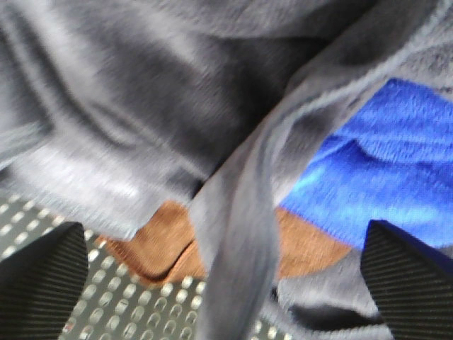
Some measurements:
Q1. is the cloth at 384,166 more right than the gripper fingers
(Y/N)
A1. Y.

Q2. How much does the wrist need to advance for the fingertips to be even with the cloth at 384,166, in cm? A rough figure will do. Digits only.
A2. 4

